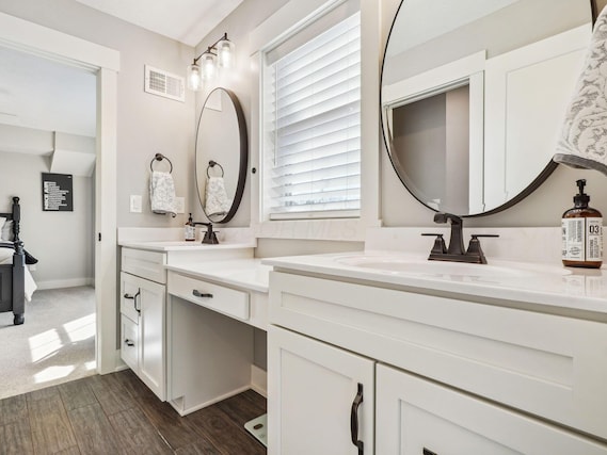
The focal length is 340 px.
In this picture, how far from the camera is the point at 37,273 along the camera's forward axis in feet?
16.6

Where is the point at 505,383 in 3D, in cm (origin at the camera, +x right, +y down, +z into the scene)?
(34, 27, 59)

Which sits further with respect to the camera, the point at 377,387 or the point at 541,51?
the point at 541,51

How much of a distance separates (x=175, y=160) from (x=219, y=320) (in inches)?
53.3

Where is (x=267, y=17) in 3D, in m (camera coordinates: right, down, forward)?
(-0.22, -1.24, 2.00)

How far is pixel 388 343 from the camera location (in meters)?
0.76

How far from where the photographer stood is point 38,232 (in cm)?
507

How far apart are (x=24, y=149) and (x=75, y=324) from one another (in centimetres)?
308

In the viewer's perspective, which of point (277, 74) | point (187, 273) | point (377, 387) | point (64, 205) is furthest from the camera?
point (64, 205)

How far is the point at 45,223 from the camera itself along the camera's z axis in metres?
5.14

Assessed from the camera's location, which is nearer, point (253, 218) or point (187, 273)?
point (187, 273)

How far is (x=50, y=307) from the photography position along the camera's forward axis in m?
4.00

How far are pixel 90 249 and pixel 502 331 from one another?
636 centimetres

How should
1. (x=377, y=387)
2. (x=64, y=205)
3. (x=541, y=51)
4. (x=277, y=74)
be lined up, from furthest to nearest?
(x=64, y=205)
(x=277, y=74)
(x=541, y=51)
(x=377, y=387)

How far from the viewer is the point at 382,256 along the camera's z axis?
123 centimetres

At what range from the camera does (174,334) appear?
68.0 inches

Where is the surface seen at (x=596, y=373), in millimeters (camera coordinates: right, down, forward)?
(425, 212, 510)

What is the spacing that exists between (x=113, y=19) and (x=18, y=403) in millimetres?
2465

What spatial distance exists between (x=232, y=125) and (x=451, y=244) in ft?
5.31

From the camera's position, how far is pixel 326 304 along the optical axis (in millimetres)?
898

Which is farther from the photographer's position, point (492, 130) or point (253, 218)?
point (253, 218)

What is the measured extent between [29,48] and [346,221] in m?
2.16

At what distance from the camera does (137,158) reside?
2386 mm
